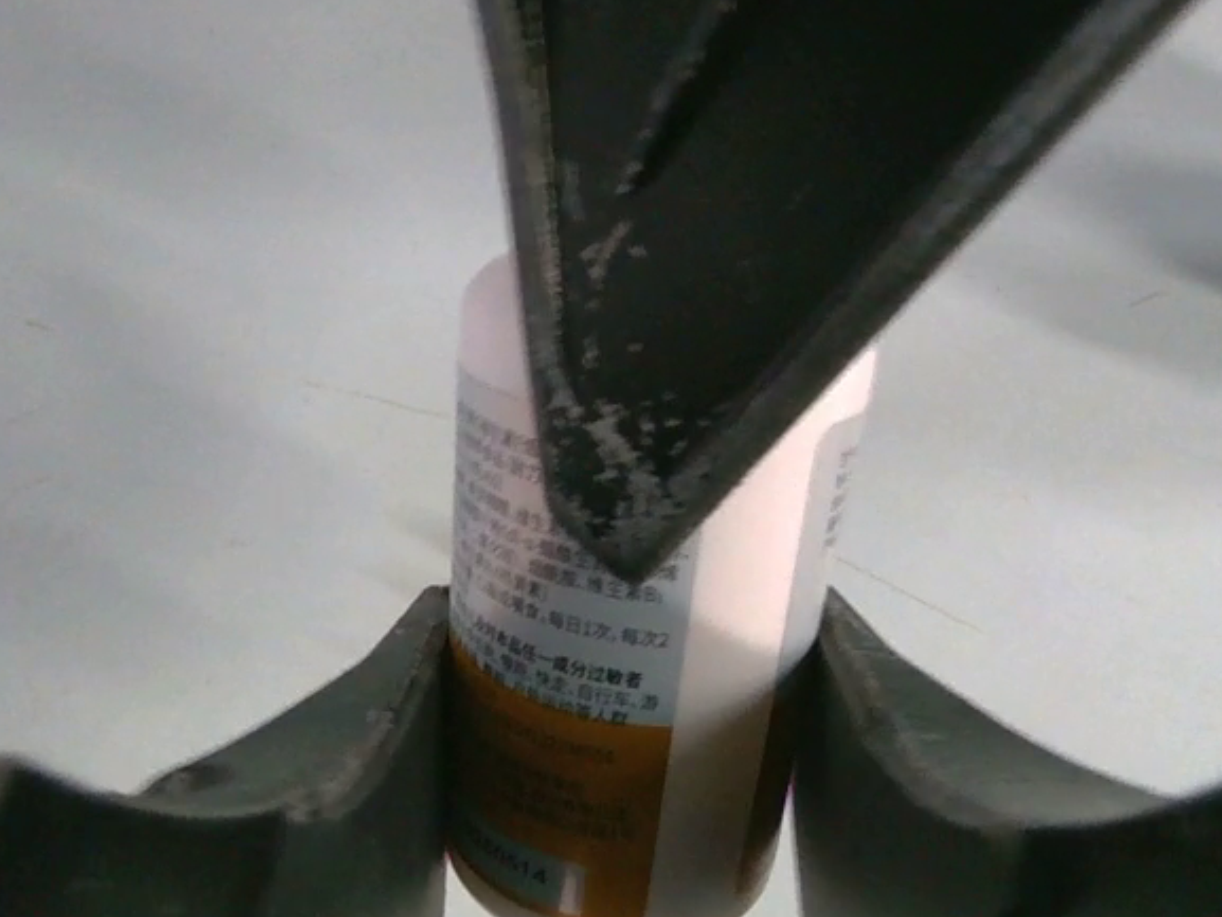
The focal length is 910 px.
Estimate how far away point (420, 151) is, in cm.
37.5
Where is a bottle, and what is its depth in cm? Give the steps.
Position in the image: (621, 693)
Edges: (451, 586), (799, 659)
Size in the image = sqrt((799 - 451)^2 + (659 - 586)^2) = 356 px
True size: about 4.2 cm
Depth = focal length * true size / size in the image = 910 * 4.2 / 356 = 10.7 cm
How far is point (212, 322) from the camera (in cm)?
35.3
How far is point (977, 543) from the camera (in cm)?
31.6
